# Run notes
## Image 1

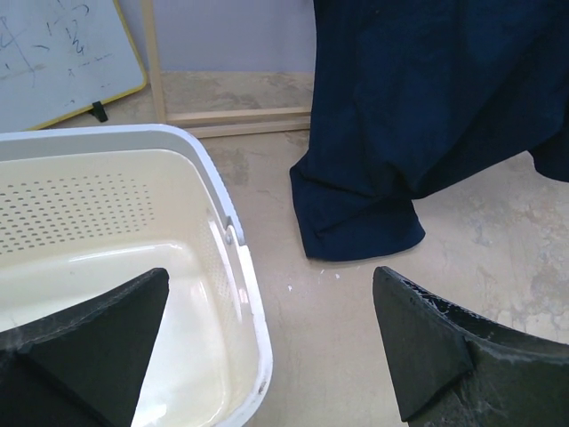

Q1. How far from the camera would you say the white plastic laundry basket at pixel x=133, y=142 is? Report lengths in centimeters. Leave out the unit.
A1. 31.4

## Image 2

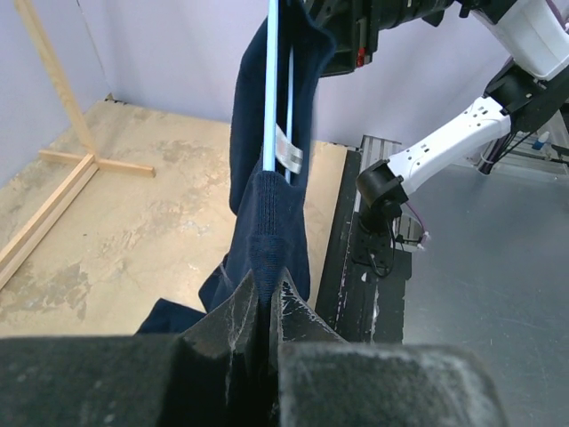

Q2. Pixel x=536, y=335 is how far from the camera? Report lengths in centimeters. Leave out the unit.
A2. 58.1

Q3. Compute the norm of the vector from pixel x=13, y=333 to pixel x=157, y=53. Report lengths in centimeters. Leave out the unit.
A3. 69.2

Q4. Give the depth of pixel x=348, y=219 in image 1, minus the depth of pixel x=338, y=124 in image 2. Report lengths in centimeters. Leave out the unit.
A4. -36.3

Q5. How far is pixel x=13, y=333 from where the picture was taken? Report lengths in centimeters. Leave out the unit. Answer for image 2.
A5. 53.8

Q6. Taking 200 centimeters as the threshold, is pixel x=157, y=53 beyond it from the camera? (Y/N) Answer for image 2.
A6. N.

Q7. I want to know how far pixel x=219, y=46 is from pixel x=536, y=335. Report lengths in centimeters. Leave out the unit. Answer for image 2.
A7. 87.6

